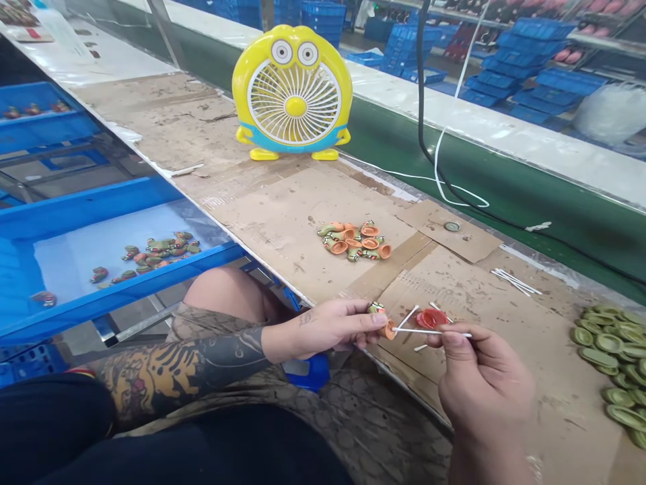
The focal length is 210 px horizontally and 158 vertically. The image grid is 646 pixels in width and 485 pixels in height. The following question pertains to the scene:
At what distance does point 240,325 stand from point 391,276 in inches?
12.53

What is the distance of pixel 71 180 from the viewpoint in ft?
4.435

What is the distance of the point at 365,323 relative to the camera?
227 millimetres

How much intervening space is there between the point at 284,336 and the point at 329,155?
554 mm

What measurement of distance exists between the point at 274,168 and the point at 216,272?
1.173ft

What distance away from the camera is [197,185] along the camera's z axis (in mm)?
462

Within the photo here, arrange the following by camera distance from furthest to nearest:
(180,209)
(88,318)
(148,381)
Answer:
1. (180,209)
2. (88,318)
3. (148,381)

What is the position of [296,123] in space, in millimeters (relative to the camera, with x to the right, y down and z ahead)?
(-57, -340, 455)

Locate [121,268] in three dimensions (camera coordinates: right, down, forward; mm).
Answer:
(-565, 97, 562)

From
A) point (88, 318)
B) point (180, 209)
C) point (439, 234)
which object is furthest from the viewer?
point (180, 209)

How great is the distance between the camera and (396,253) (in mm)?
407

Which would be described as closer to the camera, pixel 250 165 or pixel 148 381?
pixel 148 381

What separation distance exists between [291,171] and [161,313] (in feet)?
1.876

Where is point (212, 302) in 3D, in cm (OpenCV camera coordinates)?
(-21.9, 15.7, 40.4)

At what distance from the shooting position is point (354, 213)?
0.456 m

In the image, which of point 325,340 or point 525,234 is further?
point 525,234

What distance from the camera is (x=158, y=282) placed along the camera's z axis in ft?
1.657

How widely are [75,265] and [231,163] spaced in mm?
586

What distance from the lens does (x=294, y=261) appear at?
0.377 metres

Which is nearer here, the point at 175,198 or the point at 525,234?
the point at 525,234

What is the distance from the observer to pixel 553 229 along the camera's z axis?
1.679ft

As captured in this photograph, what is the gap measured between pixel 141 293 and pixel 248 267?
0.902 ft

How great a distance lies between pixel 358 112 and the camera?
0.791 metres
